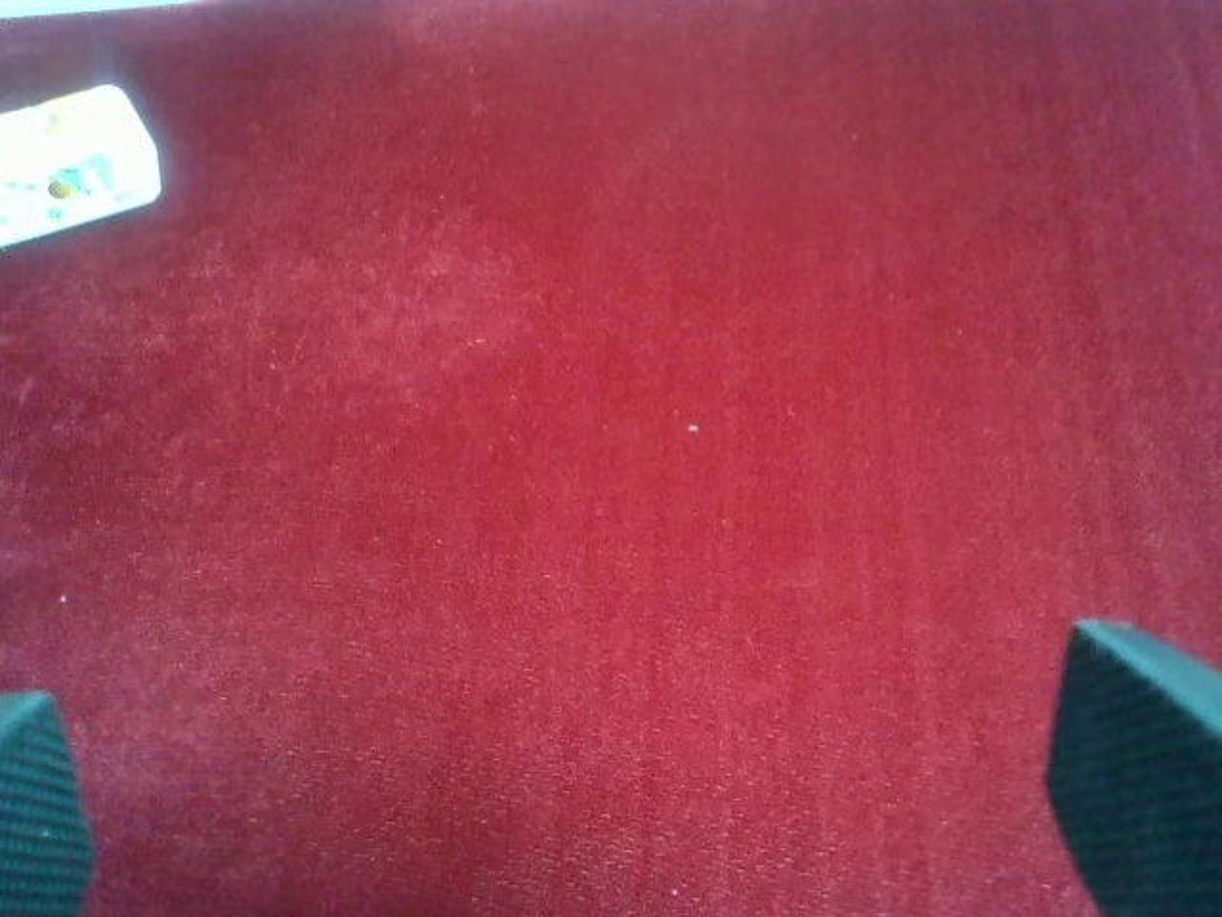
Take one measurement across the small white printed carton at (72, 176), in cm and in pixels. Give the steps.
Real span ≈ 5.7 cm
Edge pixels: (50, 100), (86, 221)
Apparent span = √((86 − 50)² + (221 − 100)²) = 126 px
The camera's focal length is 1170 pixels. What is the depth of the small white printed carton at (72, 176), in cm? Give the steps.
Distance from the camera = focal length × real span ÷ apparent span = 1170 × 5.7 ÷ 126 = 52.9 cm
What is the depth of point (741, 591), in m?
0.402
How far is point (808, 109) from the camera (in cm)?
53.5
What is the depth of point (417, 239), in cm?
51.5
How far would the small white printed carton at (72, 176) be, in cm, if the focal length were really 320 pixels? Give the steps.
Distance from the camera = focal length × real span ÷ apparent span = 320 × 5.7 ÷ 126 = 14.5 cm
